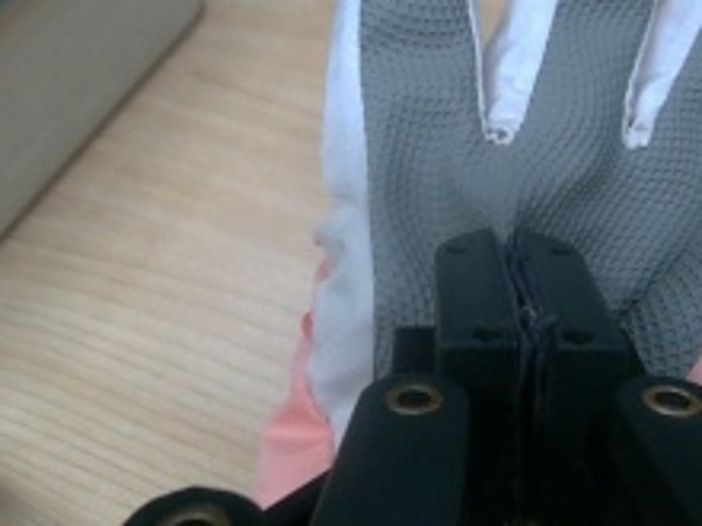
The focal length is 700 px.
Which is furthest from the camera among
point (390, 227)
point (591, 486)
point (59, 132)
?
point (59, 132)

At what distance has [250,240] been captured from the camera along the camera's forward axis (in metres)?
0.272

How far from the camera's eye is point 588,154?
130 millimetres

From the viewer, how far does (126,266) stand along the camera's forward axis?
0.908ft

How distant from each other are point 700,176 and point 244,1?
0.283 m

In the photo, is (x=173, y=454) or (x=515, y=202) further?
(x=173, y=454)

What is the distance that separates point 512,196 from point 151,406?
15.9 cm

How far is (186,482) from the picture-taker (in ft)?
0.742

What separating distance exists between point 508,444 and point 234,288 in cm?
19.1

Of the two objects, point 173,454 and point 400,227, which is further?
point 173,454

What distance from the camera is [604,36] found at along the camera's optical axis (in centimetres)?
13.5

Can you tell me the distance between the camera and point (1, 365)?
0.263 m

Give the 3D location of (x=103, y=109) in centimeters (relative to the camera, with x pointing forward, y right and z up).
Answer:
(31.7, -10.7, 6.7)

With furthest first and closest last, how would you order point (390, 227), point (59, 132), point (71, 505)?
point (59, 132) → point (71, 505) → point (390, 227)

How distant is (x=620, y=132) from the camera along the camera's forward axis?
0.136 m

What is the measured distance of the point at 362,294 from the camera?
123 mm

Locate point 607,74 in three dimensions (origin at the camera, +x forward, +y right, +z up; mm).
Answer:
(133, 51, 38)

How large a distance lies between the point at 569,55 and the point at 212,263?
170mm

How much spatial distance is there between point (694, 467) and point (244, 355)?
0.198 m

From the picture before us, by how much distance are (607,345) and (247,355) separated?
182mm

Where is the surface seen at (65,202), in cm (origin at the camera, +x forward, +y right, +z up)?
(30.2, -11.7, 2.5)

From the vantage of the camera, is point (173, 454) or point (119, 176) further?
point (119, 176)

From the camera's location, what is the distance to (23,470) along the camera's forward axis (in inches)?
9.38
